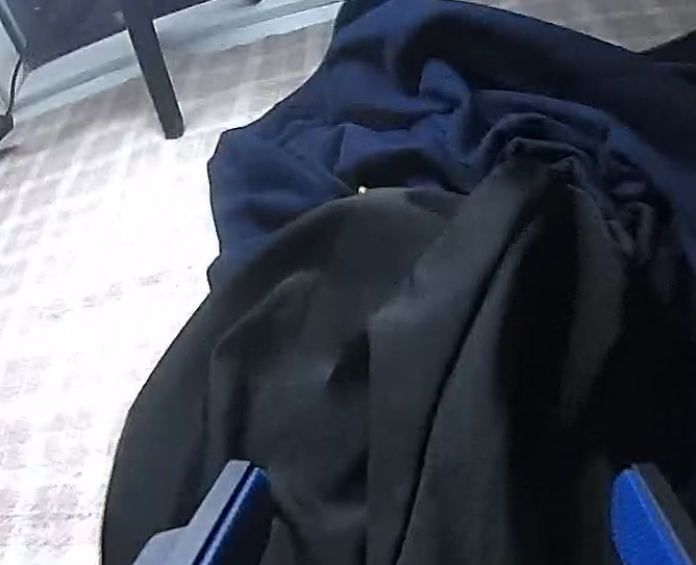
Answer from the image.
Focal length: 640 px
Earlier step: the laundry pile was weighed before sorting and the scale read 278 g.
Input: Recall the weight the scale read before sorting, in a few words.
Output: 278 g
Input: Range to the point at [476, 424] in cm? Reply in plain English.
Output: The camera sees the point at [476, 424] at a depth of 12.6 centimetres.
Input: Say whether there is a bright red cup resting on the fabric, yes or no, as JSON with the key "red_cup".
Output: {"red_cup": "no"}
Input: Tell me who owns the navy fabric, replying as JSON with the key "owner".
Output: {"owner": "can't tell from the photo"}
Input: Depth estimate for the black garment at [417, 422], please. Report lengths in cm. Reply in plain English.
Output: The z-distance from the camera to the black garment at [417, 422] is 13.5 centimetres.
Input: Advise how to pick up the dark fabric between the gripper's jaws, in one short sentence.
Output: Pinch a raised fold of the fabric and lift it slowly so it doesn't drag the other cloth along.
